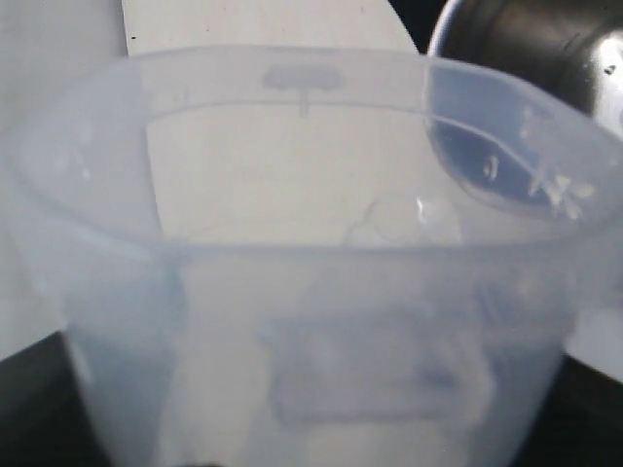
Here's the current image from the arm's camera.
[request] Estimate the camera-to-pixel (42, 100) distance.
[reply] Its depth is about 44.2cm.
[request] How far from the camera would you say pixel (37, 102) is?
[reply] Close to 43.9cm.
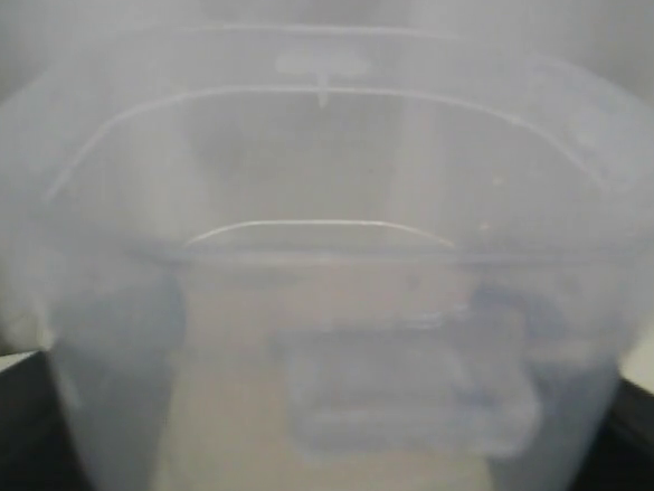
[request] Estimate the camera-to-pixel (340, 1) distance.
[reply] Its depth is about 21.7cm.
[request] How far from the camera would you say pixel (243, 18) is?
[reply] Close to 20.8cm.
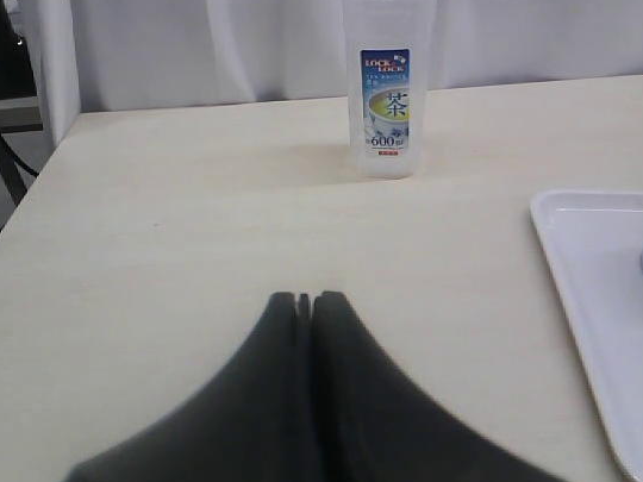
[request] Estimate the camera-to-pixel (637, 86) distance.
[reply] Its depth is about 65.3cm.
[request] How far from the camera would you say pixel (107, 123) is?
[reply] Close to 64.4cm.
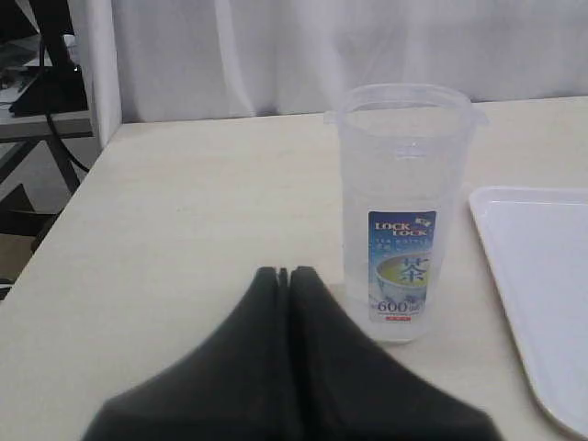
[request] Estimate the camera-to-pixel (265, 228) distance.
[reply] Its depth is about 45.2cm.
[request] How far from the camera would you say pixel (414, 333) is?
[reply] Close to 32.7cm.
